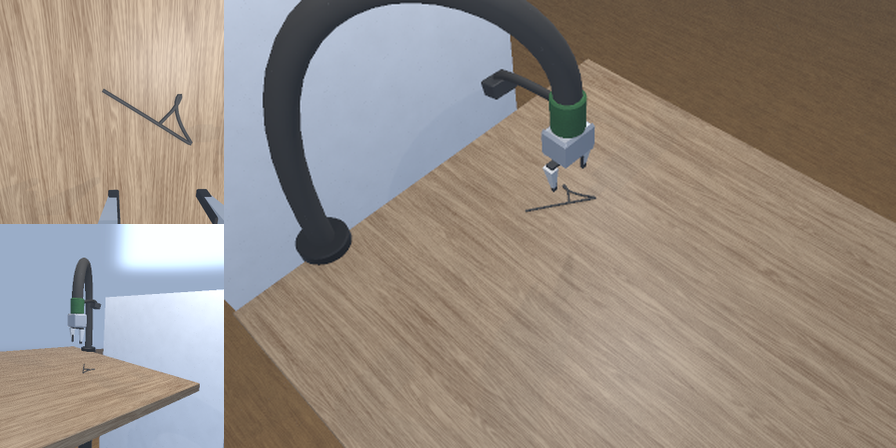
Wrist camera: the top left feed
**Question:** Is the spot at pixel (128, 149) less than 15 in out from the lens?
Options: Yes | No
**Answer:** Yes

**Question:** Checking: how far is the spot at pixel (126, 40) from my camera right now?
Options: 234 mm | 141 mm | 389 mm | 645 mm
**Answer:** 234 mm

